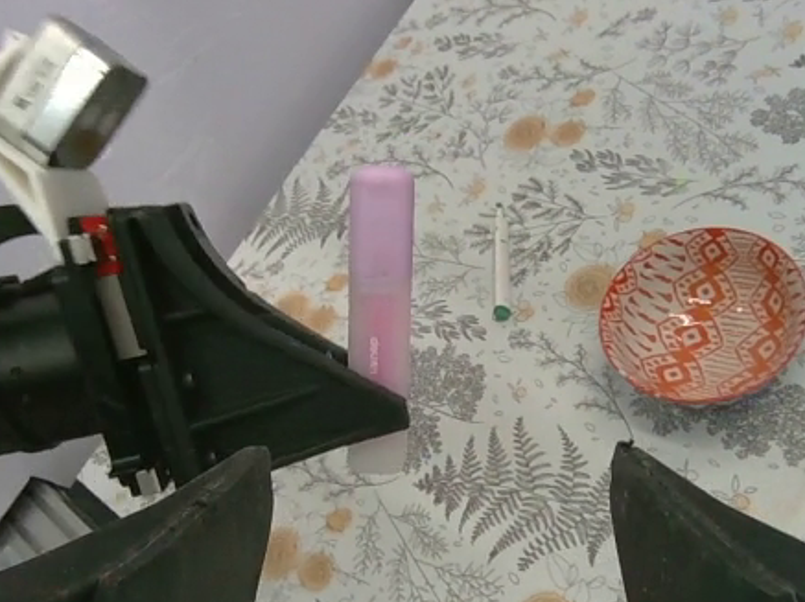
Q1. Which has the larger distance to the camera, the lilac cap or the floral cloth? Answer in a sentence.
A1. In this photo, of the lilac cap and the floral cloth, the more distant one is the floral cloth.

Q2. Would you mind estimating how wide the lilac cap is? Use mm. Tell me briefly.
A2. The lilac cap has a width of 23 mm.

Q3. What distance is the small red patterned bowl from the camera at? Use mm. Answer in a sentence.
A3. The small red patterned bowl sits 464 mm from the camera.

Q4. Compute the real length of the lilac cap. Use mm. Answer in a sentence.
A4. The physical length of the lilac cap comes to roughly 40 mm.

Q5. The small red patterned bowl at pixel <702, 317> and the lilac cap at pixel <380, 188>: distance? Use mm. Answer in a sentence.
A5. The distance separating the small red patterned bowl at pixel <702, 317> and the lilac cap at pixel <380, 188> is roughly 281 mm.

